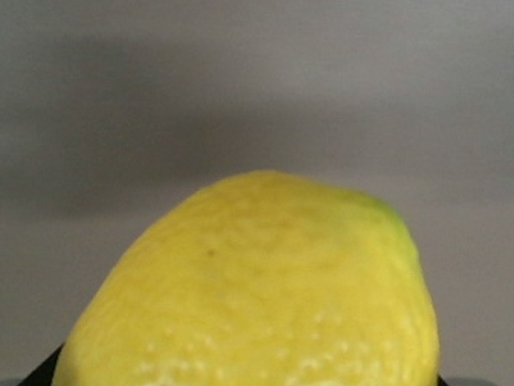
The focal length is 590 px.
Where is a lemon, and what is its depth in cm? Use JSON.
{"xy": [255, 337], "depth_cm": 9.4}
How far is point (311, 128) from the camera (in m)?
0.249
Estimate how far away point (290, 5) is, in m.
0.231
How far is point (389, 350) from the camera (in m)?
0.098
